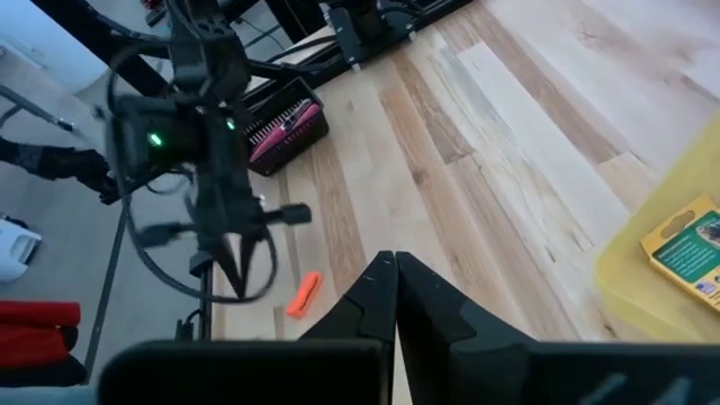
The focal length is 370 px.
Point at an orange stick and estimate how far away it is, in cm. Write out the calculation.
Location: (304, 294)
Endpoints: (292, 318), (317, 271)
Apparent size = sqrt((317 - 292)**2 + (318 - 271)**2) = 53 px
True size ~ 6.1 cm
Depth = focal length * true size / apparent size = 370 * 6.1 / 53 = 42.6 cm
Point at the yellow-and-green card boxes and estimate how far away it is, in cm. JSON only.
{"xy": [692, 248], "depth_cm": 29.8}
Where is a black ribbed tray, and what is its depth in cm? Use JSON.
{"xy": [286, 127], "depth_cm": 55.4}
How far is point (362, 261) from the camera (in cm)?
43.7
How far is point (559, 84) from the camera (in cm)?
44.6
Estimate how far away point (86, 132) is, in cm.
322.6
